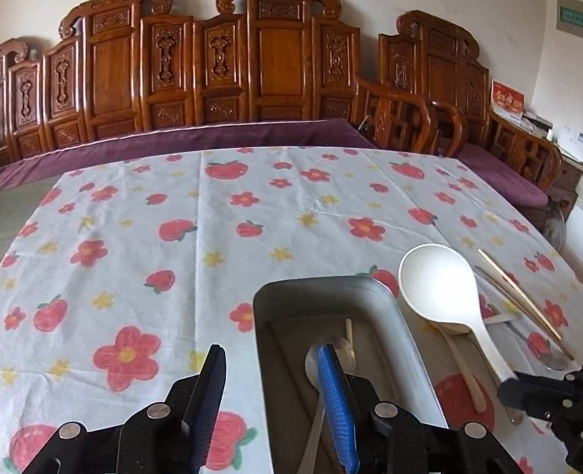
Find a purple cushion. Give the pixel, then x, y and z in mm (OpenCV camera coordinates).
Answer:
(223, 137), at (-230, -352, 1009)

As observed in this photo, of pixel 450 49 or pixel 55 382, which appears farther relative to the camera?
pixel 450 49

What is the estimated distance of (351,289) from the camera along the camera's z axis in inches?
10.77

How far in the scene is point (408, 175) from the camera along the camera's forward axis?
606 millimetres

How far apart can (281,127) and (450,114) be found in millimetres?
619

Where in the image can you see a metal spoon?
[313, 435]

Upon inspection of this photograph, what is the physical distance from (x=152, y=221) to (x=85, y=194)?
0.652ft

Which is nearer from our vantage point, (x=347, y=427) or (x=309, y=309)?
(x=347, y=427)

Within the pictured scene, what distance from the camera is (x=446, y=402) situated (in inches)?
8.77

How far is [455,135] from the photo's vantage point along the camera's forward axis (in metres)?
0.817

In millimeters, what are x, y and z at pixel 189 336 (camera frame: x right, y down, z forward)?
(-95, 91, 262)

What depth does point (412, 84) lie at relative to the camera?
49.33 inches

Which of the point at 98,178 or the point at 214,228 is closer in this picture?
the point at 214,228

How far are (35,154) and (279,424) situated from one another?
4.964 ft

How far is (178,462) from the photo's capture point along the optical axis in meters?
0.056

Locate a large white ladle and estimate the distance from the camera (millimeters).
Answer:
(442,291), 189 millimeters

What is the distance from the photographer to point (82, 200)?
0.451m

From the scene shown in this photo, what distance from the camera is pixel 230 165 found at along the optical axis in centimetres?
56.3

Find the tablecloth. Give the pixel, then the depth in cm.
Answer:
(174,247), 36.2 cm

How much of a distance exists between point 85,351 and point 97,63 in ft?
4.175

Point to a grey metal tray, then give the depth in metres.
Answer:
(412, 353), 0.210 metres

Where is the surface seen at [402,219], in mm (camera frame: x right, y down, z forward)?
(175, -30, 458)
